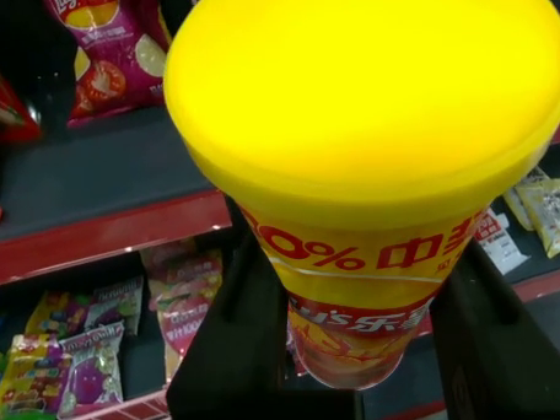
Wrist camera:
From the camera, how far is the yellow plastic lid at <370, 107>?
The yellow plastic lid at <370, 107> sits about 5.2 cm away.

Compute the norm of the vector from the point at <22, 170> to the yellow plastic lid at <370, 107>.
Around 51.0 cm, point to point.

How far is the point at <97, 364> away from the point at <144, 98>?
Around 46.3 cm.

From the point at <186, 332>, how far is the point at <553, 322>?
I get 97.6 cm.

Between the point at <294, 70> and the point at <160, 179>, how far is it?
About 37.7 cm.

